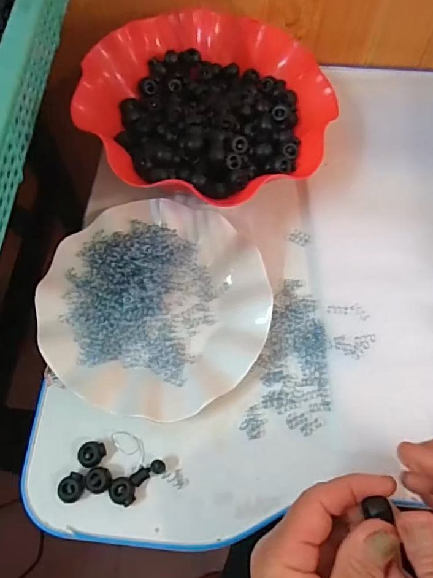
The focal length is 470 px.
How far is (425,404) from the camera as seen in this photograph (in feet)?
1.161

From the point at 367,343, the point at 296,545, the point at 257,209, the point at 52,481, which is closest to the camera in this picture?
the point at 296,545

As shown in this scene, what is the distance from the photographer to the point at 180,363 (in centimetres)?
36.3

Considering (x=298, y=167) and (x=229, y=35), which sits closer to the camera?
(x=298, y=167)

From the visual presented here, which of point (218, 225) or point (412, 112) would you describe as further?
point (412, 112)

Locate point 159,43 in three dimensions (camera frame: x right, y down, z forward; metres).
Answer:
(-0.057, -0.243, 0.461)

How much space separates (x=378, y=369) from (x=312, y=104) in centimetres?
24.9

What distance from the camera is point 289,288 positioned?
0.401 m

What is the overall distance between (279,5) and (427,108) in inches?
7.32

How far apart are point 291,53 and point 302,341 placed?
28.3 centimetres

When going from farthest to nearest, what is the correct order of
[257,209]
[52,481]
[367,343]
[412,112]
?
1. [412,112]
2. [257,209]
3. [367,343]
4. [52,481]

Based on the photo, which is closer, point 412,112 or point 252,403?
point 252,403

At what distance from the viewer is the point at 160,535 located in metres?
0.321

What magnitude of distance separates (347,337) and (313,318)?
0.031 meters

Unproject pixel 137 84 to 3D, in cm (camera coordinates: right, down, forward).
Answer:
(-7.9, -20.3, 46.2)

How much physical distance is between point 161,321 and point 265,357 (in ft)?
0.294

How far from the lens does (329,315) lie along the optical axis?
14.97 inches

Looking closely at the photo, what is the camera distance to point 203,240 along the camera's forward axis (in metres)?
0.408

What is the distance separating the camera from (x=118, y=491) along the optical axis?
1.055 ft

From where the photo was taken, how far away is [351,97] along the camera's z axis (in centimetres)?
47.7

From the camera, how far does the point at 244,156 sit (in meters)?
0.392

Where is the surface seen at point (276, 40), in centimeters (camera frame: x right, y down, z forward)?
(6.0, -24.9, 47.0)

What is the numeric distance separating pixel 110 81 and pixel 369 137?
25.9 cm
